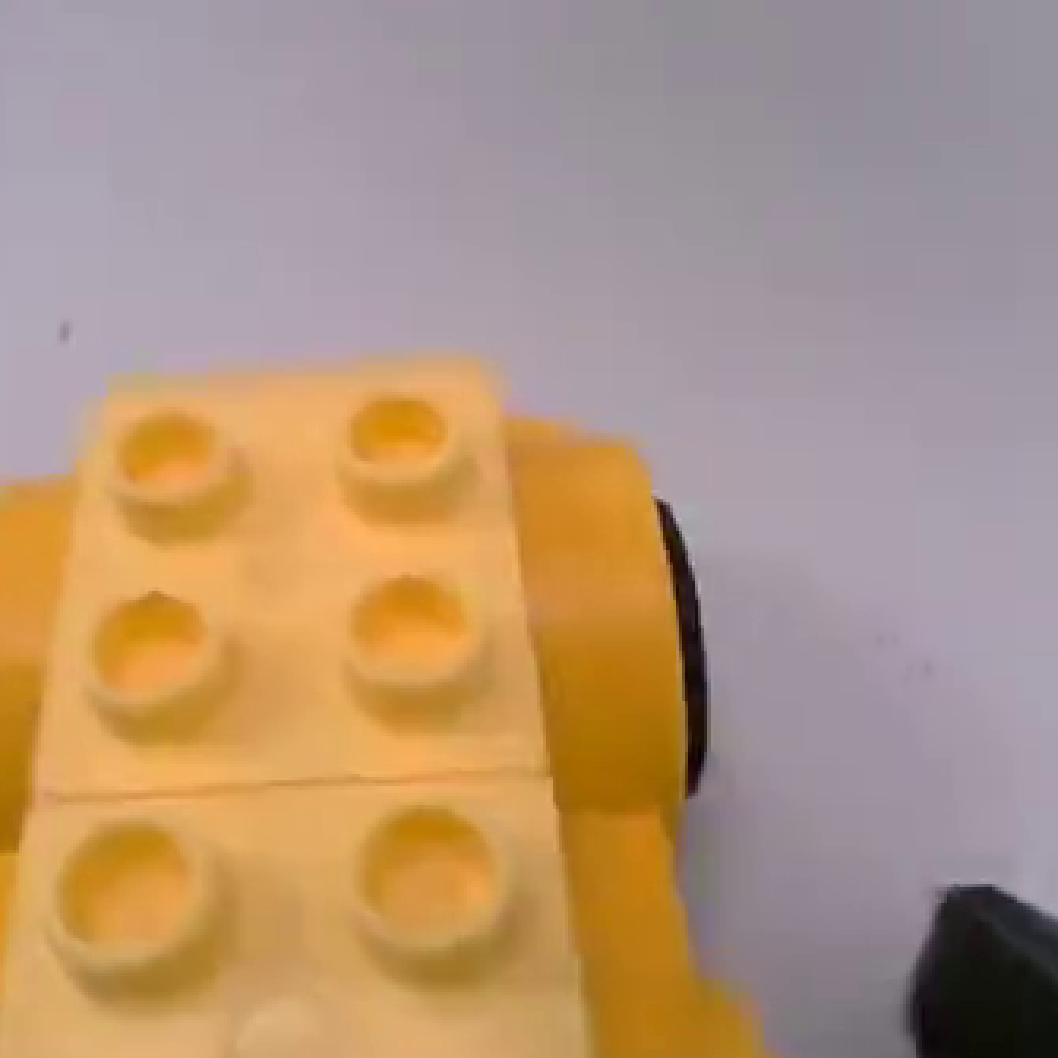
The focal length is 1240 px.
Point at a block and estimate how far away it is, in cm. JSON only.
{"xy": [292, 1027], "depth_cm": 6.5}
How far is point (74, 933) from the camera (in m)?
0.068
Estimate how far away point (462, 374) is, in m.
0.096
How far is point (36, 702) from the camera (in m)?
0.091
